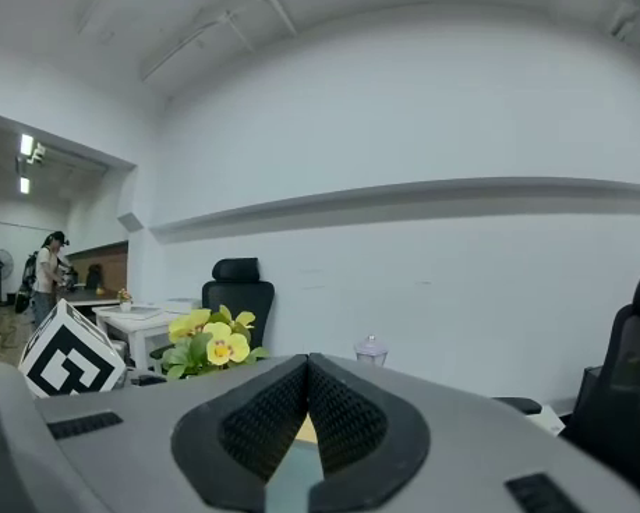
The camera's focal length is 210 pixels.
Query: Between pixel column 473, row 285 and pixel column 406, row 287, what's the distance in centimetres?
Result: roughly 36.7 cm
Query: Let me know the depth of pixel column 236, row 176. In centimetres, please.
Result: roughly 136.0 cm
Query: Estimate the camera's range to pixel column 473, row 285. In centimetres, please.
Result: roughly 100.6 cm
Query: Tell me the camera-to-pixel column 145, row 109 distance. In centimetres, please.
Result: roughly 161.0 cm
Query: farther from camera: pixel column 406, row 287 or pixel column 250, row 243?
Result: pixel column 250, row 243
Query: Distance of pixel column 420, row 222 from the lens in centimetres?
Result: roughly 111.8 cm
